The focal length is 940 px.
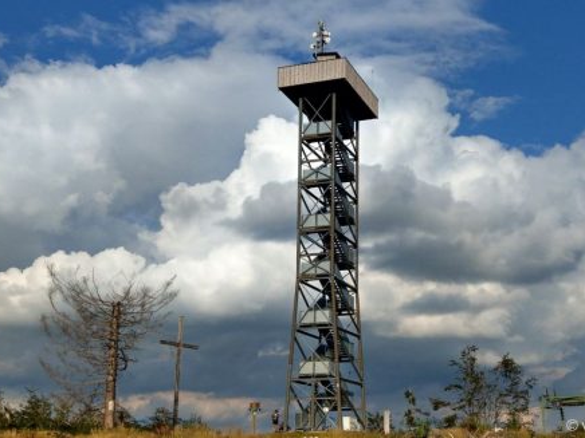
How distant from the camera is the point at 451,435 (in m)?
29.9

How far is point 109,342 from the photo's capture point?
161 feet

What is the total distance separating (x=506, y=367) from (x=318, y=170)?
19911 millimetres

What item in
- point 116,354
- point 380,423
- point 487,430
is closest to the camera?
point 487,430

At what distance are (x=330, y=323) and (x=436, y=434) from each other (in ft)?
110

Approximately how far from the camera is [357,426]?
63760 mm

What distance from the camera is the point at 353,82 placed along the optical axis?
71298mm

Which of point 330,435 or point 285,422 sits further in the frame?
point 285,422

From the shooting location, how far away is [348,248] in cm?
6959

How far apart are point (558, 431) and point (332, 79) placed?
39.3 metres

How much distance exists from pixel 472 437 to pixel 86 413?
2479cm

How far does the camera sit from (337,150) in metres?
71.5

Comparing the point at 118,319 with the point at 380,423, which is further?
the point at 380,423

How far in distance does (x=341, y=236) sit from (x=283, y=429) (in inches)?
573

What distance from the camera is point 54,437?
106ft

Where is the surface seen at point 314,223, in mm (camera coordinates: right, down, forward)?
(1630, 290, 68420)

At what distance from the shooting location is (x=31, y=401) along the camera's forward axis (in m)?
35.3

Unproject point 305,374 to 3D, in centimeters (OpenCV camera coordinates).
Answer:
(92, 1108, 6685)

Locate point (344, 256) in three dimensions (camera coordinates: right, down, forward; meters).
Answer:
(3.82, 2.77, 68.99)

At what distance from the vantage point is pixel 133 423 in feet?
136

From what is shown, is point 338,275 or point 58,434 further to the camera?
point 338,275

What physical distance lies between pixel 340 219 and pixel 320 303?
6768 mm

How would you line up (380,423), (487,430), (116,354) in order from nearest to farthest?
(487,430)
(116,354)
(380,423)
